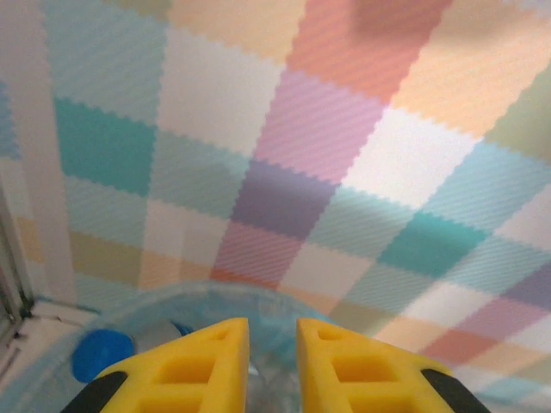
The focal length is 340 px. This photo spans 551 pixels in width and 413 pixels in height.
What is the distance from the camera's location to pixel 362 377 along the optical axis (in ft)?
0.234

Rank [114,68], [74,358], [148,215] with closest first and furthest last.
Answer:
[74,358], [114,68], [148,215]

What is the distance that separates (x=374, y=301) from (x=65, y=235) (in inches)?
15.64

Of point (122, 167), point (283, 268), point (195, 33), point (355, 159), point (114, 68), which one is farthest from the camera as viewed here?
point (283, 268)

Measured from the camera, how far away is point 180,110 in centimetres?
28.1

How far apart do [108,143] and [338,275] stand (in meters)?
0.294

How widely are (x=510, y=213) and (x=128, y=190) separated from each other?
38.5 centimetres

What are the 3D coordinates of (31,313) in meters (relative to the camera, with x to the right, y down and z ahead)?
(-0.350, 0.155, 0.489)

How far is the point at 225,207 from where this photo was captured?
13.92 inches

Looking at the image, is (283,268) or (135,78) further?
(283,268)

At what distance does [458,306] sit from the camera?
0.443m

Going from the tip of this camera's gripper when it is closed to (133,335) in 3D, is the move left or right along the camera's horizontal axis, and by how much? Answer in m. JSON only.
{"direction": "left", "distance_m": 0.096}

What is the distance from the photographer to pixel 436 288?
42.0 centimetres

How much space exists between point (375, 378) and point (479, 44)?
0.252 meters

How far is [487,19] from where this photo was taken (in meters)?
0.222

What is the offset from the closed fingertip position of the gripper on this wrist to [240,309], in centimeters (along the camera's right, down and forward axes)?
(-2.5, 4.7, 17.9)

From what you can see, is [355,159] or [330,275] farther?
[330,275]

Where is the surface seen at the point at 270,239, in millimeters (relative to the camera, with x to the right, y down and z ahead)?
(0, 36, 381)

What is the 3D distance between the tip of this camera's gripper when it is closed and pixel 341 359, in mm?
27

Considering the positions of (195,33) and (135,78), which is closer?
(195,33)

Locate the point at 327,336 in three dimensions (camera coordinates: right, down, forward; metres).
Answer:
(0.013, 0.030, 0.079)

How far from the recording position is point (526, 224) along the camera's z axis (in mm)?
340

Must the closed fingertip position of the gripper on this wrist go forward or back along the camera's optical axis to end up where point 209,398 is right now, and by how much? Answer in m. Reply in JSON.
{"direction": "back", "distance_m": 0.037}

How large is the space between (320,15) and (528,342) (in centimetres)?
54.5

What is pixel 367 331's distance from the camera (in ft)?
1.643

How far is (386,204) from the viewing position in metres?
0.334

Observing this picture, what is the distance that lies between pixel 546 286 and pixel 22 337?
26.96 inches
